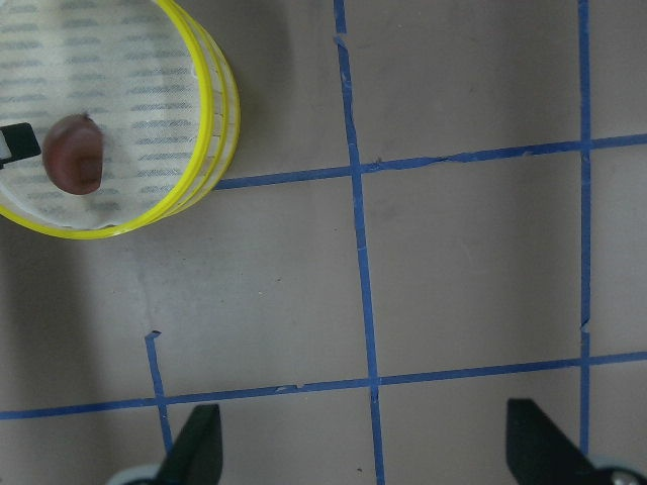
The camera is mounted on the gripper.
From the lens, the spot at (549,287) is about 20.0 inches away.
The front-to-back separation from the spot at (102,75) back to the spot at (219,300) is 5.0 inches.
The segment joining the spot at (549,287) and the spot at (201,375) has a length of 15.6 inches.
The 3D distance between the spot at (410,312) and the spot at (102,75) comes to 14.8 inches.
Going straight from the spot at (518,291) to the spot at (219,300) covers 12.8 inches.
